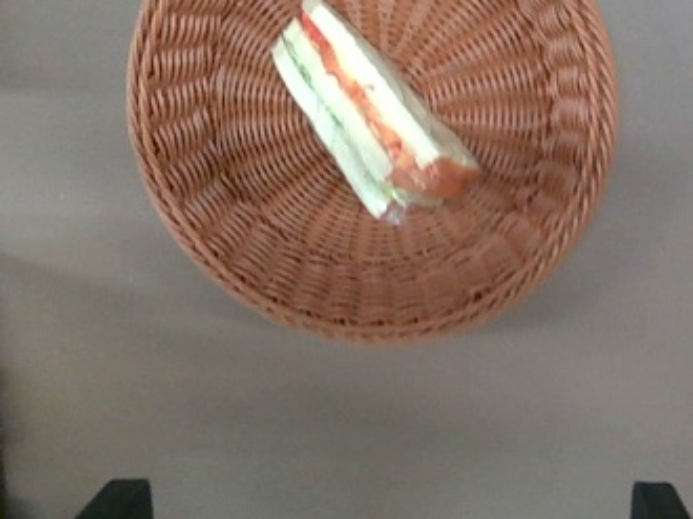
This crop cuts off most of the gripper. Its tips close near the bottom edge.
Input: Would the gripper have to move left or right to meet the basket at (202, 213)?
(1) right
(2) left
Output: 2
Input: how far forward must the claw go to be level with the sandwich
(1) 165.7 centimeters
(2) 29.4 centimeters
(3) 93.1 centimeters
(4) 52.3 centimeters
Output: 2
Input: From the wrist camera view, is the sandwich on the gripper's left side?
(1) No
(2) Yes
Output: 2
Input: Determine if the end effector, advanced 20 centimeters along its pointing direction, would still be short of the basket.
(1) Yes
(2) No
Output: 1
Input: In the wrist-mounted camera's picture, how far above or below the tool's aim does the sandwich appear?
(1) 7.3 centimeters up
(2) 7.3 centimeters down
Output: 1
